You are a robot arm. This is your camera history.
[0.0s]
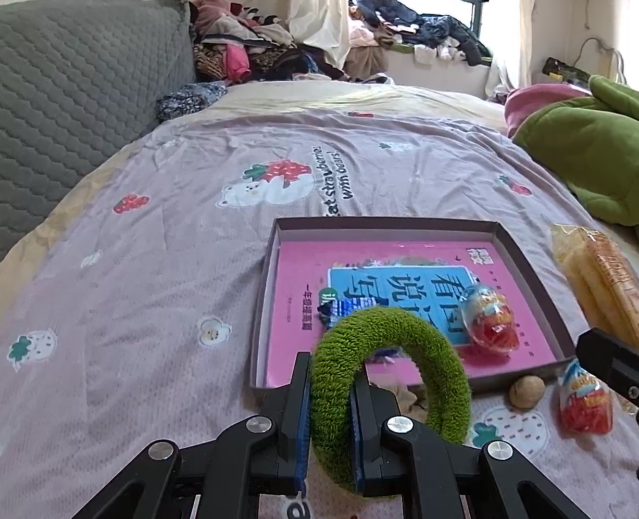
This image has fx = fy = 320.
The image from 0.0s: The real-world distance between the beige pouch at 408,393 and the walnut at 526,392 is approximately 11.0 cm.
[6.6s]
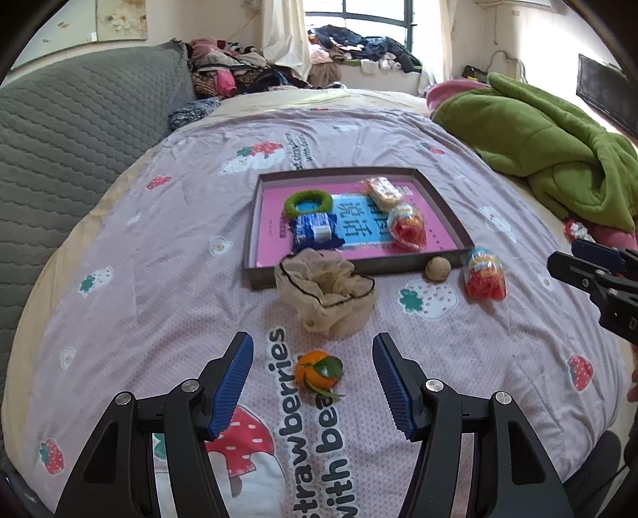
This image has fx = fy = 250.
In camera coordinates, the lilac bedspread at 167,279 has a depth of 28.6 cm.
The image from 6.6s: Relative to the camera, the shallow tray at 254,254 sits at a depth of 31.4 cm.
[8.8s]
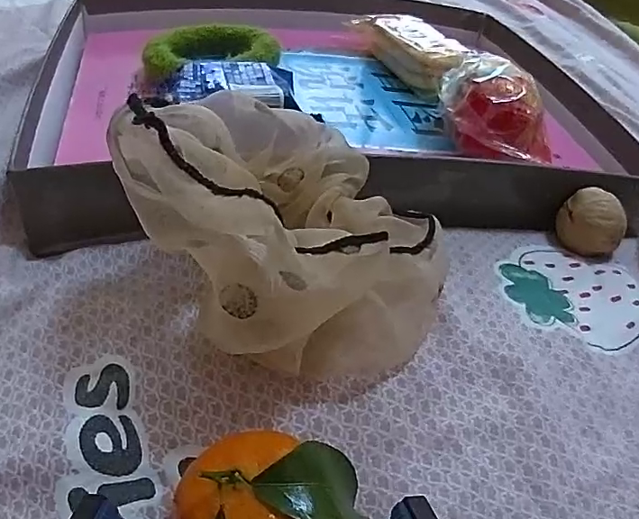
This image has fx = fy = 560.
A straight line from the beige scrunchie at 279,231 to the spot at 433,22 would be 34.5 cm long.
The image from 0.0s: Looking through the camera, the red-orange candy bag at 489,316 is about 24.9 cm away.
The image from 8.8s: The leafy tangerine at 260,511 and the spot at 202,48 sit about 27.8 cm from each other.
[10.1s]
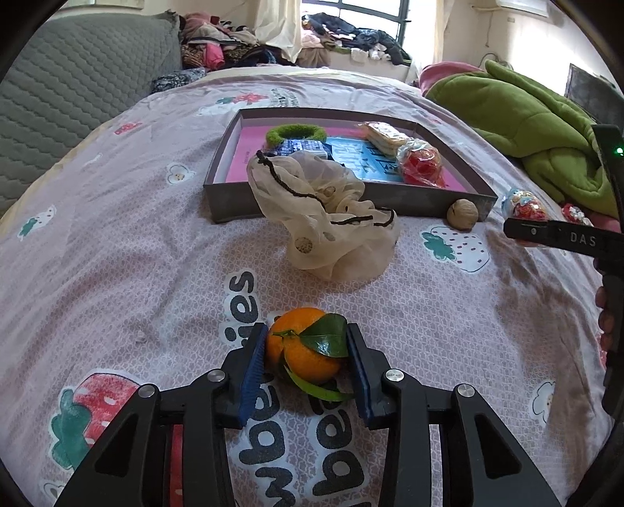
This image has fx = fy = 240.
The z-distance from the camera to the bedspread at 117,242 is 14.7 cm.
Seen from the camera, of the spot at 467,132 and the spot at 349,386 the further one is the spot at 467,132.
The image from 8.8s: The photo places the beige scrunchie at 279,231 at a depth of 11.8 cm.
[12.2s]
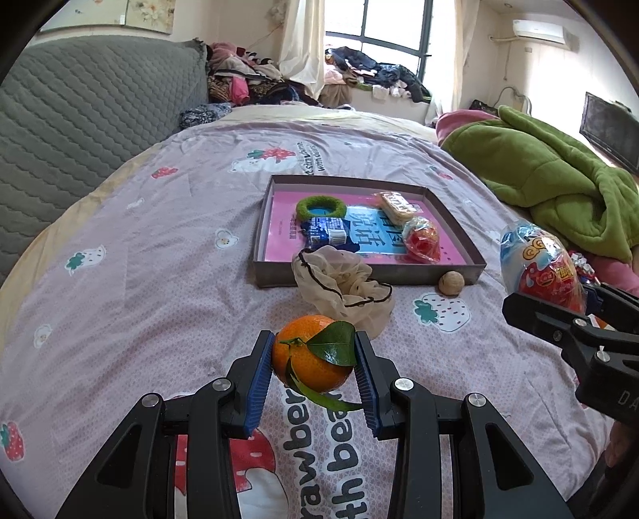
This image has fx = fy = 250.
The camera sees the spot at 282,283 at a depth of 26.5 cm.
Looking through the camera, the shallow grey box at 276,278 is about 26.0 cm away.
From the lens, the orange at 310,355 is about 9.4 cm away.
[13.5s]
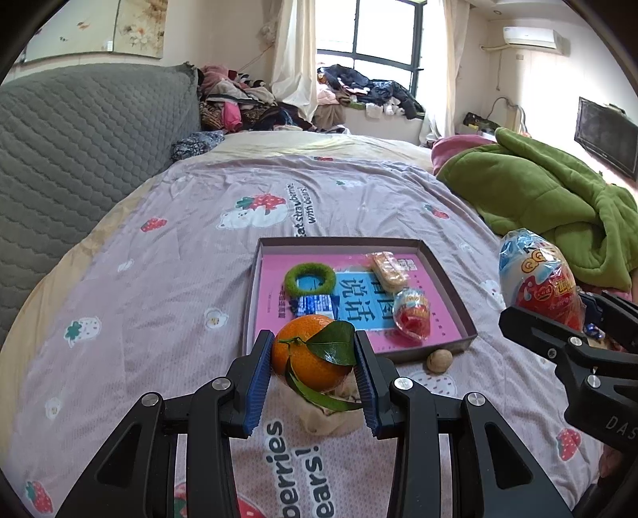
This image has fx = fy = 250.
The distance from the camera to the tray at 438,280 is 37.5 cm.
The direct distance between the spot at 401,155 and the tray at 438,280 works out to 96.2 cm.
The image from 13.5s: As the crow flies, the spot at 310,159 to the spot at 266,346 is 87.0 cm.
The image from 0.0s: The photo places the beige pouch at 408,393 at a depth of 20.6 cm.
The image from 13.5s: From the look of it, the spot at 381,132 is 241.6 cm from the camera.
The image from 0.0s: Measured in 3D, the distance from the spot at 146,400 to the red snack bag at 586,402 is 36.8 cm.
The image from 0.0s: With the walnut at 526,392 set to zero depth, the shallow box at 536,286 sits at 9.4 cm.
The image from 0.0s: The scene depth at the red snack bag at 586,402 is 17.5 cm.
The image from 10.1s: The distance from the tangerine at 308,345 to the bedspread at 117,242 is 16.9 cm.
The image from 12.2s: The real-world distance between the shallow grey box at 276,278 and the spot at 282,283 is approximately 0.9 cm.
